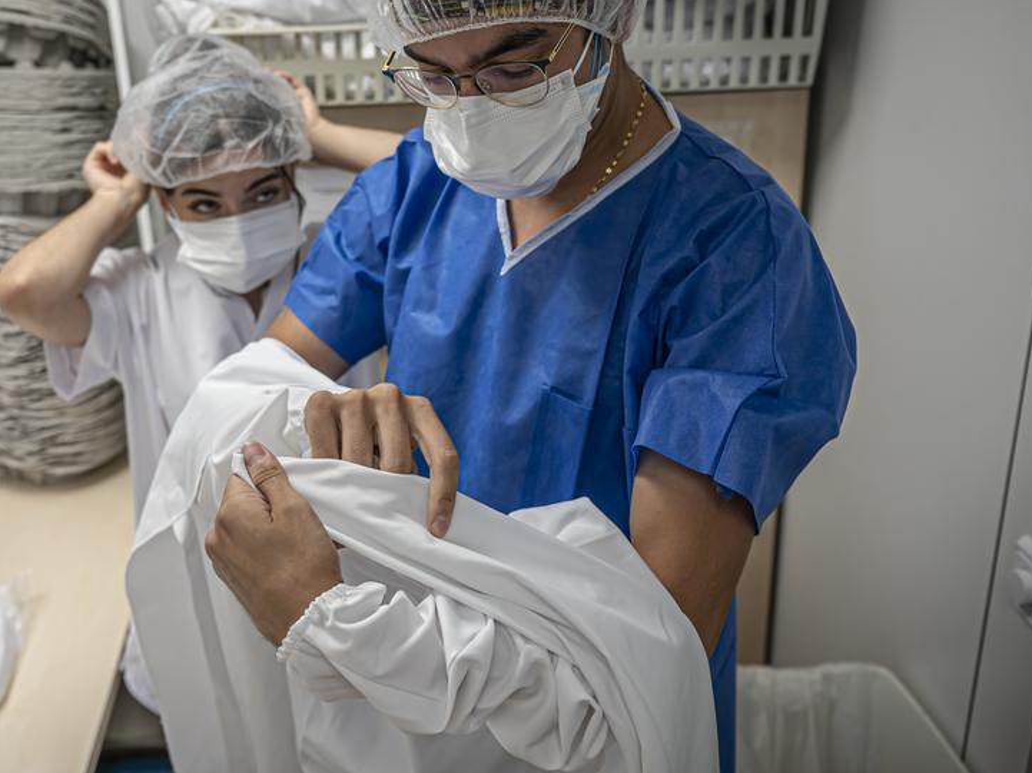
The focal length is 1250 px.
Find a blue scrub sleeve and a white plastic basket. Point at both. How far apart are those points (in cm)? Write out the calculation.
Blue scrub sleeve: pixel (750, 355), depth ≈ 88.4 cm
White plastic basket: pixel (663, 42), depth ≈ 143.3 cm
Difference in the image plane ≈ 33.5 cm
Depth difference = 143.3 − 88.4 = 54.9 cm
Total distance = √(difference in the image plane² + depth difference²) = √(33.5² + 54.9²) = 64.3 cm
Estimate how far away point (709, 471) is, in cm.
85.7
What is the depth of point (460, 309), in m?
1.047
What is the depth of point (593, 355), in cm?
97.4
